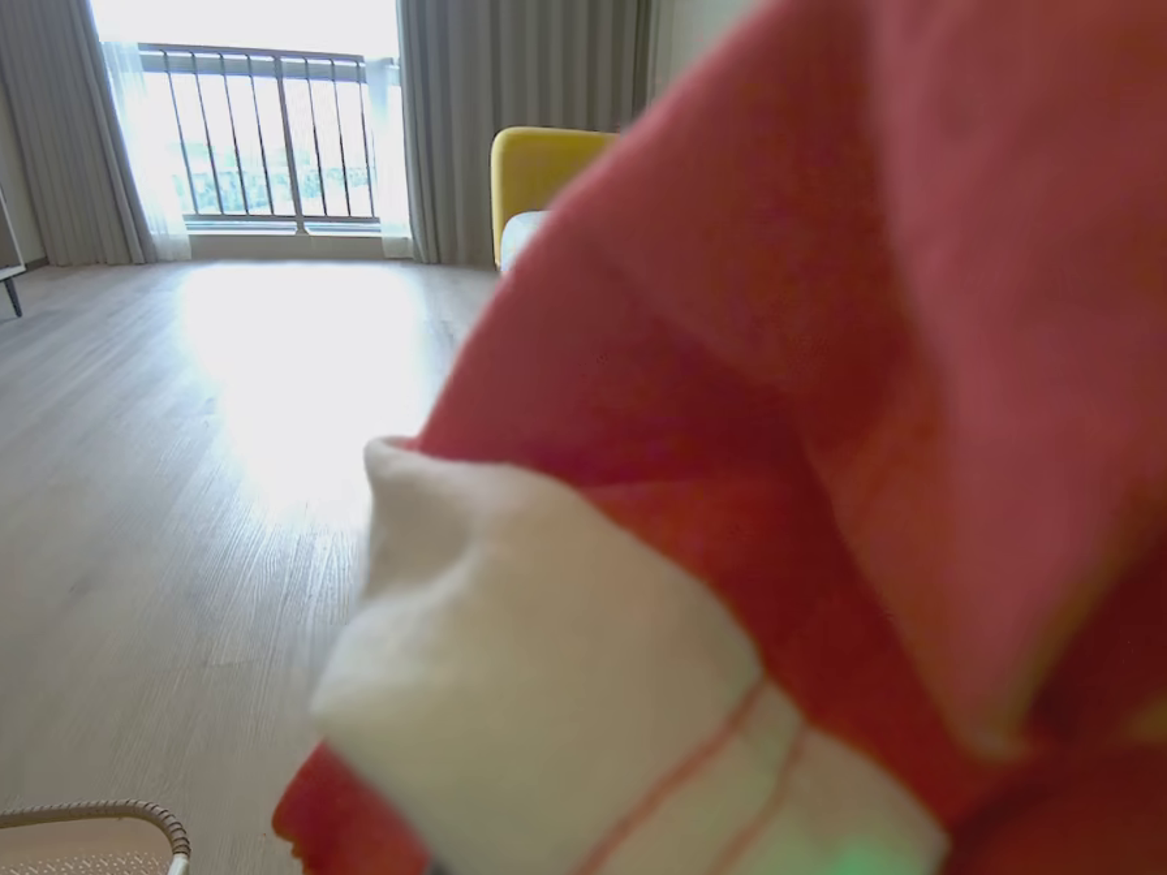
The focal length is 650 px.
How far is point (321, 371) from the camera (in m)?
1.82
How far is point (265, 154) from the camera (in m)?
3.34
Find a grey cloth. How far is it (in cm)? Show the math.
Position in the image: (50, 54)
Endpoints: (20, 144), (114, 119)
Size in the image = √((114 - 20)² + (144 - 119)²) = 97 px
Real size ≈ 43.3 cm
Depth = focal length · real size / size in the image = 650 · 43.3 / 97 = 290.2 cm
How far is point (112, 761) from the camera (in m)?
0.67
